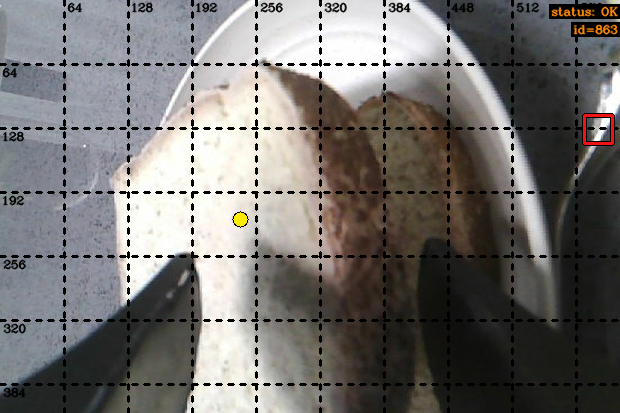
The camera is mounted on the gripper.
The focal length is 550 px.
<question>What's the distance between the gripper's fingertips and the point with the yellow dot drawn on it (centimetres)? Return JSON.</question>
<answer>{"estimate_cm": 2.5}</answer>
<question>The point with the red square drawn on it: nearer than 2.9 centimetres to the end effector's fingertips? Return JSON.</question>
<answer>{"estimate": false}</answer>
